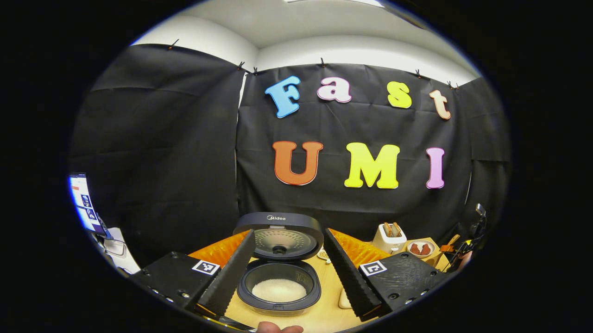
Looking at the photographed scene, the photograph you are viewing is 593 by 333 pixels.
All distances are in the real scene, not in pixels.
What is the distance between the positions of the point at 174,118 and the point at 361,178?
3.610ft

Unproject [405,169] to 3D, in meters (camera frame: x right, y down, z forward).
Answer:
(0.634, 0.009, 0.686)

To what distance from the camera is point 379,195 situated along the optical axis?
74.3cm

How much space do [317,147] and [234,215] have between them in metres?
0.791

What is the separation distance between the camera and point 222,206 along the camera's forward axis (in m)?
0.869

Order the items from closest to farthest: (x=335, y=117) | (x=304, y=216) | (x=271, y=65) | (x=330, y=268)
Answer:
1. (x=304, y=216)
2. (x=330, y=268)
3. (x=335, y=117)
4. (x=271, y=65)

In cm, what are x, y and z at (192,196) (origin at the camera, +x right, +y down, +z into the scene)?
(-59.1, 18.3, 67.7)

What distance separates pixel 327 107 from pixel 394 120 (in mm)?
426

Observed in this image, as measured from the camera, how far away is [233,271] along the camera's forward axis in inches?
2.88

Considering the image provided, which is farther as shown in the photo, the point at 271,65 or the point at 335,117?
the point at 271,65

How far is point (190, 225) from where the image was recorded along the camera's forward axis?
2.114ft

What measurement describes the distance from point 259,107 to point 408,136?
100.3 centimetres

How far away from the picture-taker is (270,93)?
925 millimetres

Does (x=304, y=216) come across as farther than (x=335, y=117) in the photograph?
No

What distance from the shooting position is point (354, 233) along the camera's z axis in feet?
2.525

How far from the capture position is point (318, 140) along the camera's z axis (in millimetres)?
865

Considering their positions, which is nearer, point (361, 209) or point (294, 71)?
point (361, 209)

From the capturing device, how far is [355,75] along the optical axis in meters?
0.737

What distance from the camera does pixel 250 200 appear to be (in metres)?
0.991

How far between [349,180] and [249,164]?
641 mm

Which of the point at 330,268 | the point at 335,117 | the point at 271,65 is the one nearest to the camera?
the point at 330,268

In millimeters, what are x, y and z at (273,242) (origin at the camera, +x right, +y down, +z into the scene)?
(-59, 217, 335)

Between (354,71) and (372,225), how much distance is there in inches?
44.43
